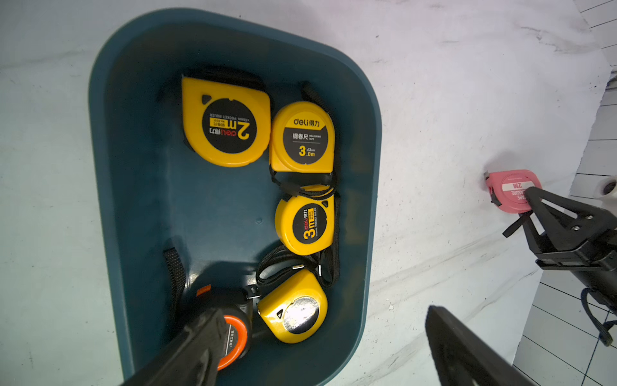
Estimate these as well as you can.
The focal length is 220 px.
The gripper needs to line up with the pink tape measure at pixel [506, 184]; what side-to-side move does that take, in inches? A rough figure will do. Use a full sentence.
The arm's lateral step to align the jaws with the pink tape measure at pixel [506, 184] is 10 inches right.
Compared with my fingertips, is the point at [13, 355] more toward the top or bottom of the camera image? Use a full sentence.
The point at [13, 355] is nearer the bottom of the camera image than the fingertips.
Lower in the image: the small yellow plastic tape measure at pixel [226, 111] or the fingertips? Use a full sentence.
The fingertips are lower in the image.
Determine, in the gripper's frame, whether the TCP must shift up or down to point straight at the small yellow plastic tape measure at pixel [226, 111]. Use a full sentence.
In gripper coordinates, the vertical direction toward the small yellow plastic tape measure at pixel [226, 111] is up.
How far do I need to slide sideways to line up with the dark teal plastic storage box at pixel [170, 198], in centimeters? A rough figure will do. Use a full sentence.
The off-center distance of the dark teal plastic storage box at pixel [170, 198] from the gripper centerline is 11 centimeters left.
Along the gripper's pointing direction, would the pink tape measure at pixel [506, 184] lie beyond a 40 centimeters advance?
Nope
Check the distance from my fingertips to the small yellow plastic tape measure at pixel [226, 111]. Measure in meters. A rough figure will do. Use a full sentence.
The distance from the fingertips to the small yellow plastic tape measure at pixel [226, 111] is 0.13 meters.
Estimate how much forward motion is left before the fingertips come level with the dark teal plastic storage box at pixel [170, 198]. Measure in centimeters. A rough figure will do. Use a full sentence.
The fingertips would draw level with the dark teal plastic storage box at pixel [170, 198] after a forward move of 8 centimeters.
